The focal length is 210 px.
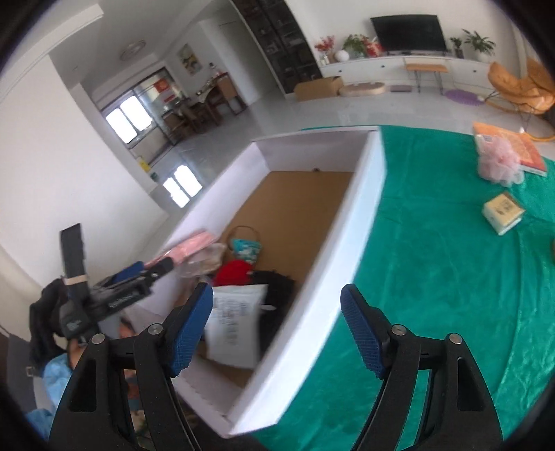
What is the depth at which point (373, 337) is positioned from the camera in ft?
0.23

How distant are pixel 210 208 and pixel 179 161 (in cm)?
335.0

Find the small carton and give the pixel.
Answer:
(503, 212)

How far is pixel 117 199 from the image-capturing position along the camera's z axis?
1.49 meters

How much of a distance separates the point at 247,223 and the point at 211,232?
83 millimetres

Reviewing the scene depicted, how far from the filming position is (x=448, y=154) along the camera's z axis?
0.33 metres

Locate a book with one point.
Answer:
(520, 149)

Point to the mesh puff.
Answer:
[500, 163]

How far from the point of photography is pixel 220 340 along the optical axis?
243mm

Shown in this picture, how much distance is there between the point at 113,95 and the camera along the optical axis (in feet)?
10.08

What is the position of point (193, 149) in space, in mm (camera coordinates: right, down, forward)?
(-1391, -1363, 3303)

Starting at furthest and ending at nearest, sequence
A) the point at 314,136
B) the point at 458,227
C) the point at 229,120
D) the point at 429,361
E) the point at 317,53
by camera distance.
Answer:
the point at 229,120 → the point at 317,53 → the point at 314,136 → the point at 458,227 → the point at 429,361

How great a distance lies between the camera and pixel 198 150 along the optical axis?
3.13m

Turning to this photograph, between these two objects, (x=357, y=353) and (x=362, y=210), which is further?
(x=362, y=210)

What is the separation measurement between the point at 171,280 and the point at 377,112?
210.3 centimetres

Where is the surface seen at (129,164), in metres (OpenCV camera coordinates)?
(-2.072, -0.921, 2.450)

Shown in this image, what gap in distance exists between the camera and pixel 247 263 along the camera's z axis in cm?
35.0

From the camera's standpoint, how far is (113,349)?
0.06m

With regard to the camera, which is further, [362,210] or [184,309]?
[362,210]

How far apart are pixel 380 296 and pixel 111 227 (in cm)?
200.3
